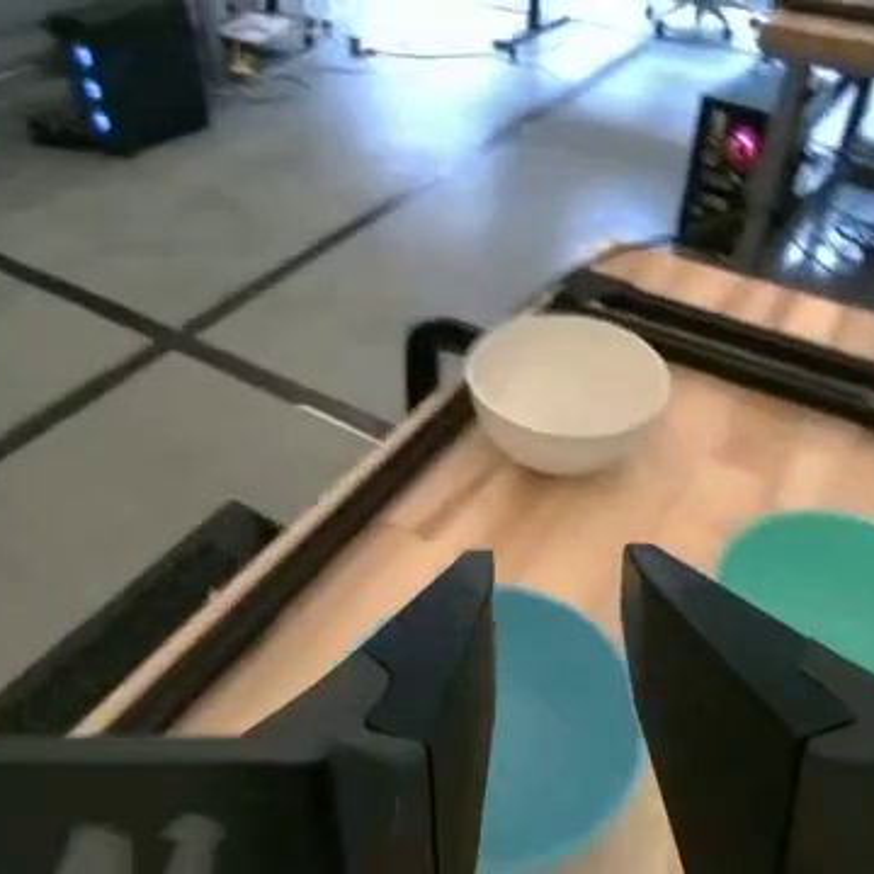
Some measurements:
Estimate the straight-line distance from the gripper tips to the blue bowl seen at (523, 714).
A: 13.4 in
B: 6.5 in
A
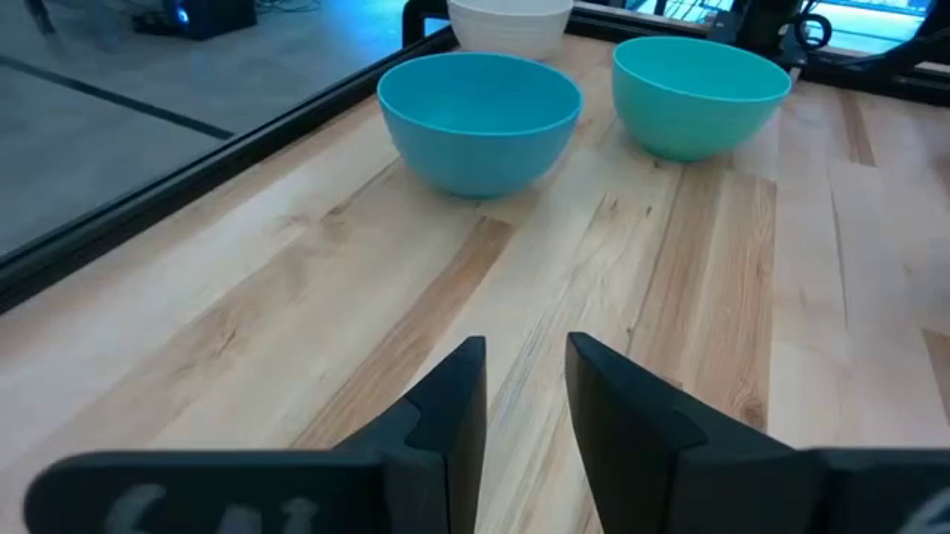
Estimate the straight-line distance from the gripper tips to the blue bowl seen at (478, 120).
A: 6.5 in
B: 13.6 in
B
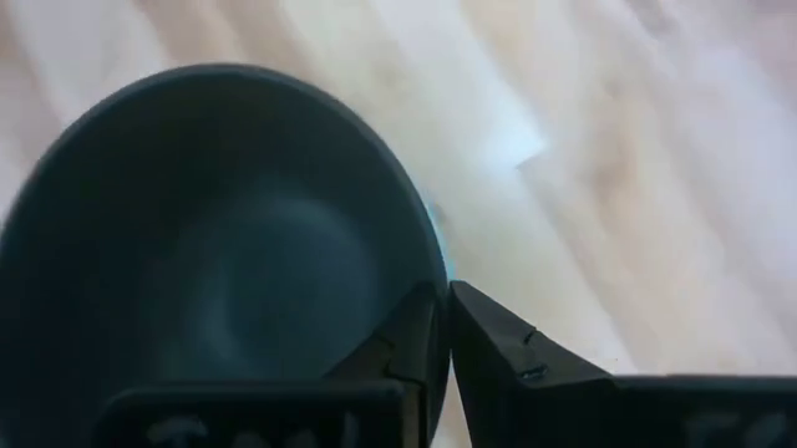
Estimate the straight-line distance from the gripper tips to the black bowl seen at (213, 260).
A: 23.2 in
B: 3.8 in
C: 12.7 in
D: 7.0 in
B
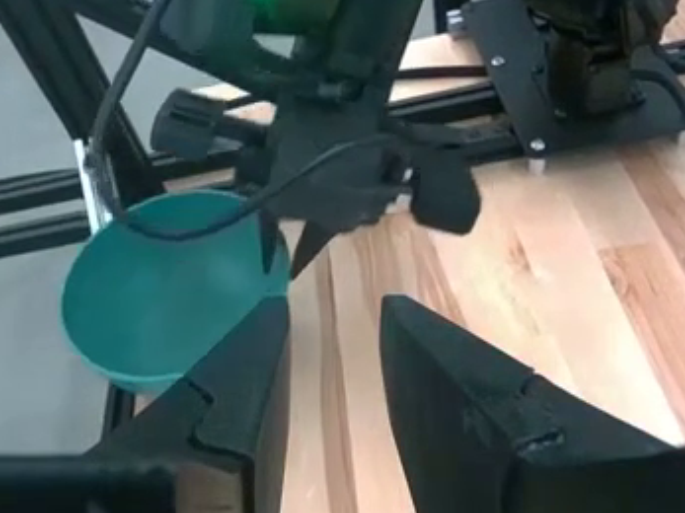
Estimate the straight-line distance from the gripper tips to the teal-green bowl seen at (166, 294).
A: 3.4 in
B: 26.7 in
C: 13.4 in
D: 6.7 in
C
